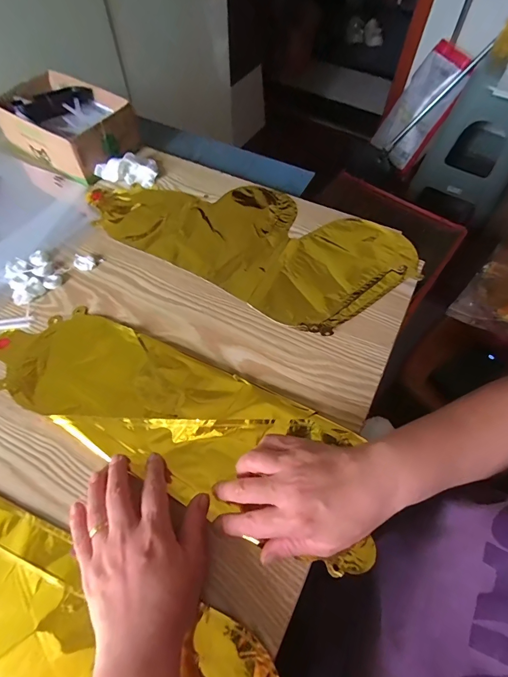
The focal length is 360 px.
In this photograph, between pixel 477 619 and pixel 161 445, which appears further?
pixel 161 445

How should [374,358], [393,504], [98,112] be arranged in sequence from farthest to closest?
[98,112], [374,358], [393,504]

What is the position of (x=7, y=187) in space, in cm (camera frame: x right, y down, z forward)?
(-38.0, -23.2, 56.0)

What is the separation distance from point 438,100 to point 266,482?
211.1cm

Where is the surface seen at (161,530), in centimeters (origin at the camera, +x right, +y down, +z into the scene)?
(-7.2, 15.1, 27.7)

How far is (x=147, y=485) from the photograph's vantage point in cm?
30.8

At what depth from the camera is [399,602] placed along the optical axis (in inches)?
11.23

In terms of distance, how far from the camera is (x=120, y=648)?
0.224 m

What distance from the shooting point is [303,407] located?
0.368 meters

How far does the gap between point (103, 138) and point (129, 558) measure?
0.551 m

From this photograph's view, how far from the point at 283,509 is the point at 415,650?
0.389 ft

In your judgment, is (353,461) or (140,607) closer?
(140,607)

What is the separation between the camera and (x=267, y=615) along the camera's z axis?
0.924ft

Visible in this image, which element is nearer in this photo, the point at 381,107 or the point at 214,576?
the point at 214,576

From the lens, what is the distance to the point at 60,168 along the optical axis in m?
0.566

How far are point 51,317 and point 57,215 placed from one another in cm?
18.9

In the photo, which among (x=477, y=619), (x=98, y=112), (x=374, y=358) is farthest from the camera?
(x=98, y=112)

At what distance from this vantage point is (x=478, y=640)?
192mm

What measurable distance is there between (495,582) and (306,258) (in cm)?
37.5

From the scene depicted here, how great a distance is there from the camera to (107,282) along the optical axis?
18.23 inches

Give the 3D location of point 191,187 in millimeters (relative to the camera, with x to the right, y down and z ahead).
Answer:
(-97, -235, 564)

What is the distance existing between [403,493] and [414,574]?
6.9 cm

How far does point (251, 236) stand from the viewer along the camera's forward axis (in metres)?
0.502
